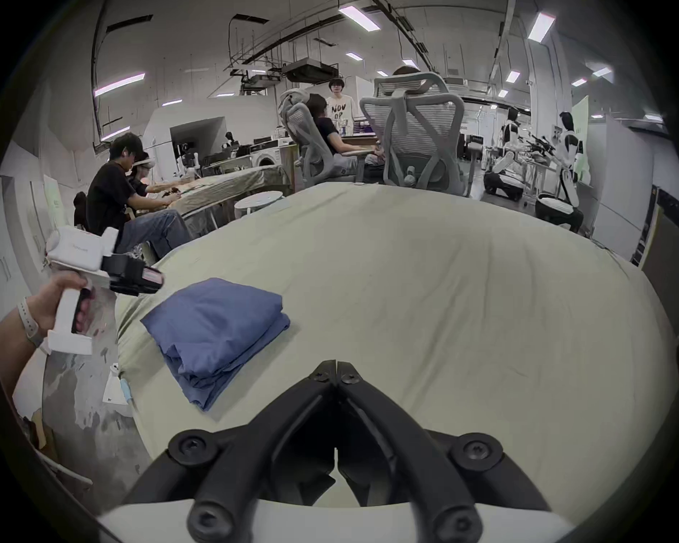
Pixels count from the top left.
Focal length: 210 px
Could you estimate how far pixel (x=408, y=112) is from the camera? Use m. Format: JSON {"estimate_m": 0.68}
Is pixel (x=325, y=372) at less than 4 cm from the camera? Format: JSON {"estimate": false}
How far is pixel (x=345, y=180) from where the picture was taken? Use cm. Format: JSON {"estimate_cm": 137}
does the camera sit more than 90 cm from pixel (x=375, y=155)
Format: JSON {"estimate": true}
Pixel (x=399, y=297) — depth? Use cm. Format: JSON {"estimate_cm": 32}
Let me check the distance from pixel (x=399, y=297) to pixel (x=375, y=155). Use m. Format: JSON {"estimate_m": 1.36}
